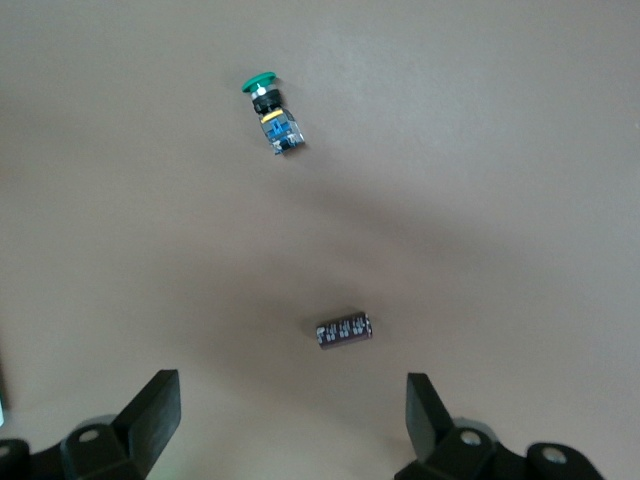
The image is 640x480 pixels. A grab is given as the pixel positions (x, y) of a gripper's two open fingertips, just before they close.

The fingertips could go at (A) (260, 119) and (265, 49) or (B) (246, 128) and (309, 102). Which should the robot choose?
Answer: B

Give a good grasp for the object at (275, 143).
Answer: [[256, 124], [298, 104]]

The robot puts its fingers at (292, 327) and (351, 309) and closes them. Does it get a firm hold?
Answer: No

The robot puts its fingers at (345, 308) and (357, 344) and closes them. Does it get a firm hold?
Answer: Yes

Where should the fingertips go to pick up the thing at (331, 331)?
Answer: [[339, 310], [351, 345]]

